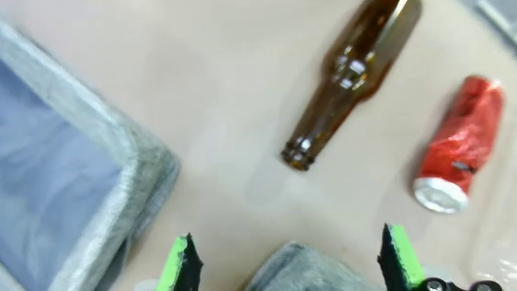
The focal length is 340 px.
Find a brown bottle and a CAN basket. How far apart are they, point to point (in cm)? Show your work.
Brown bottle: at (352, 70), depth ≈ 25.1 cm
CAN basket: at (270, 280), depth ≈ 24.7 cm
Offset across the image ≈ 17.4 cm
Depth offset = 25.1 - 24.7 = 0.4 cm
Distance = sqrt(offset across the image^2 + depth offset^2) = sqrt(17.4^2 + 0.4^2) = 17.4 cm
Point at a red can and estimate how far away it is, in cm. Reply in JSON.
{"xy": [458, 144], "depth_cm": 25.9}
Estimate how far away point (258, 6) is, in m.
0.29
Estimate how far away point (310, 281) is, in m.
0.26
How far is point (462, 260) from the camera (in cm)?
29.7
